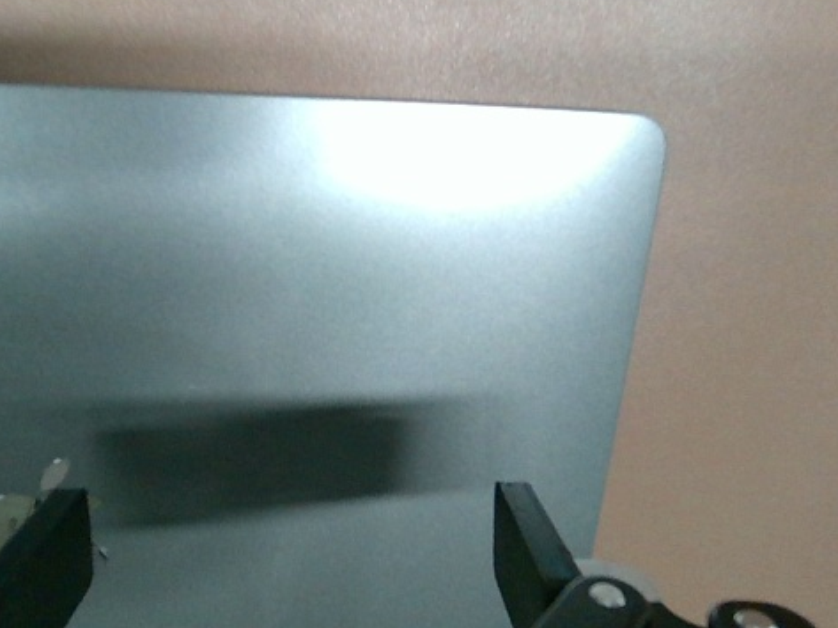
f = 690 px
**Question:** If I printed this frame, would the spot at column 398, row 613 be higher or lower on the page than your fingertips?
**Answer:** In the frame, the spot at column 398, row 613 appears lower than the fingertips.

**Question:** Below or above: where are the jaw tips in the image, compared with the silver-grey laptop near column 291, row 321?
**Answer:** In the image, the jaw tips are below the silver-grey laptop near column 291, row 321.

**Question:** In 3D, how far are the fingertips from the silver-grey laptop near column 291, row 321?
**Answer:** 1.7 inches away.

